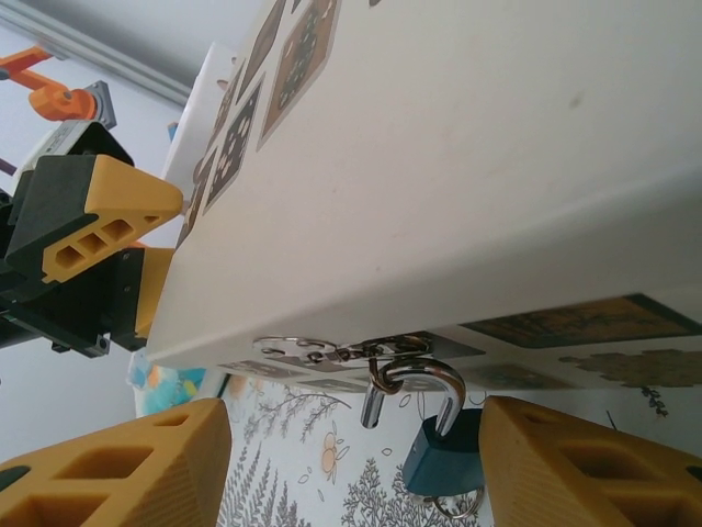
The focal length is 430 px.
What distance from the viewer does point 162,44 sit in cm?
73.5

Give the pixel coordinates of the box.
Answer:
(439,165)

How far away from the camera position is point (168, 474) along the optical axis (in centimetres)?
6.6

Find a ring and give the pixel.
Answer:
[455,508]

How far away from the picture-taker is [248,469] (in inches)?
10.03

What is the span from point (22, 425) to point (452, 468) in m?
0.702

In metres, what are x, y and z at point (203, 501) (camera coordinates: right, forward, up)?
(-0.028, 0.080, -0.045)

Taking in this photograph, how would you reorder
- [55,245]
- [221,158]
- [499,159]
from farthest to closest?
[55,245]
[221,158]
[499,159]

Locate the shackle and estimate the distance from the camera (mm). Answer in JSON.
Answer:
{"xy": [422, 374], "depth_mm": 86}

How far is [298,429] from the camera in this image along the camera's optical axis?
0.219 meters

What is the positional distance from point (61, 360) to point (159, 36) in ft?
1.774

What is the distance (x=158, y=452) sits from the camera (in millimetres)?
69

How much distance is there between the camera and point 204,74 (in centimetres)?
42.5

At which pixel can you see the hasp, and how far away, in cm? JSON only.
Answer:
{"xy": [330, 351], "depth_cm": 8.4}

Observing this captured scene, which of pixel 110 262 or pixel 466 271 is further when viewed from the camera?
pixel 110 262

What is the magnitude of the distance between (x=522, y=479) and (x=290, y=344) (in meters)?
0.047

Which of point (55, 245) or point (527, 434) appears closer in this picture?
point (527, 434)

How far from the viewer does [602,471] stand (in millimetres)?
74

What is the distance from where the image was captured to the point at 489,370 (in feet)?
0.325

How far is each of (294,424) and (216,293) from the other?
14.3cm

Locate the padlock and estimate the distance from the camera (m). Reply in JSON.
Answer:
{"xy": [441, 459], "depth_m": 0.105}

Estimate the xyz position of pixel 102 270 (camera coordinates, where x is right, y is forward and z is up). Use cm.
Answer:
(-14.7, 25.2, -0.5)
